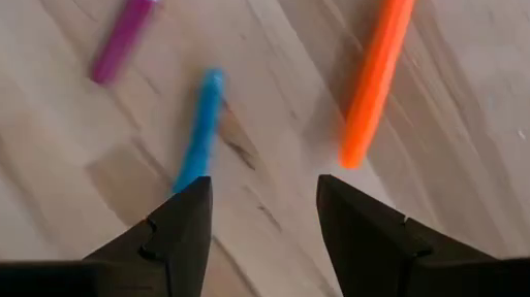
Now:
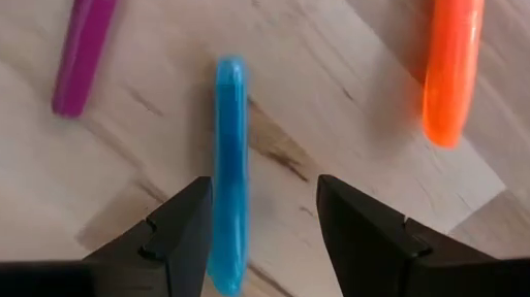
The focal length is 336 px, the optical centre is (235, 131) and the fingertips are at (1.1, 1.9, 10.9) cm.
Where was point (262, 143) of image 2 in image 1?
[226, 133]
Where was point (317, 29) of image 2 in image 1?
[282, 64]
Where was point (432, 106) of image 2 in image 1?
[345, 137]
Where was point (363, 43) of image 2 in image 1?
[312, 81]
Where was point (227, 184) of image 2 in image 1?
[194, 153]
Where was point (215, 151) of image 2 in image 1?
[191, 131]
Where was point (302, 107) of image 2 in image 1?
[259, 116]
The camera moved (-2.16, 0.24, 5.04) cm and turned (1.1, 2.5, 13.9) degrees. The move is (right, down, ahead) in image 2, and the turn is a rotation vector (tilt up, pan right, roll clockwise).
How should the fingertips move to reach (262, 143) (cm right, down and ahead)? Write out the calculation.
Same point in image 1: (226, 133)
Lens distortion: small
With the camera's turn undone = (226, 133) rotated by (-1.1, -2.5, -13.9) degrees = (213, 143)
Shift in x = 213 - 262 = -49 px
Pixels from centre = 213 - 235 = -22 px
Depth = (focal length * move right - pixels from centre * move ahead) / shift = (336 * (-2.16) - (-22) * 5.04) / (-49) = (-725.76 - (-110.88)) / (-49) = -614.88 / (-49) = 12.5 cm
Right of the camera = (x - centre x) * depth / focal length = (262 - 235) * 12.5 / 336 = 1.0 cm
Down from the camera = (y - centre y) * depth / focal length = (143 - 131) * 12.5 / 336 = 0.4 cm
From the fingertips = (right, down, depth) - fingertips = (1.0, 0.4, 12.5) - (1.1, 1.9, 10.9) = (-0.1, -1.5, 1.6) cm
Between the fingers? no
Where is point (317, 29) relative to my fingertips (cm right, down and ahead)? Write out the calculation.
Same point in image 1: (282, 64)
Lens distortion: small
With the camera's turn undone = (282, 64) rotated by (-1.1, -2.5, -13.9) degrees = (251, 63)
Shift in x = 251 - 317 = -66 px
Pixels from centre = 251 - 235 = 16 px
Depth = (focal length * move right - pixels from centre * move ahead) / shift = (336 * (-2.16) - 16 * 5.04) / (-66) = (-725.76 - 80.64) / (-66) = -806.4 / (-66) = 12.2 cm
Right of the camera = (x - centre x) * depth / focal length = (317 - 235) * 12.2 / 336 = 3.0 cm
Down from the camera = (y - centre y) * depth / focal length = (29 - 131) * 12.2 / 336 = -3.7 cm
From the fingertips = (right, down, depth) - fingertips = (3.0, -3.7, 12.2) - (1.1, 1.9, 10.9) = (1.9, -5.6, 1.3) cm
Between the fingers? no
